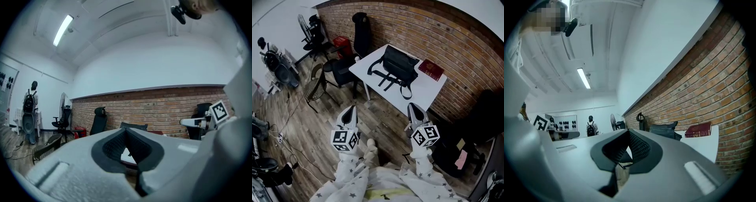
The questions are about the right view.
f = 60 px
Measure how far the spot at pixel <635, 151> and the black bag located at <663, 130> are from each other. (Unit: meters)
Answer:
0.43 meters
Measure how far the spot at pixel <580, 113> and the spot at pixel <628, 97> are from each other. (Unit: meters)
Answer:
2.84 meters
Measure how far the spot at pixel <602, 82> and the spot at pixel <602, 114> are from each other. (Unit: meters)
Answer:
1.62 meters
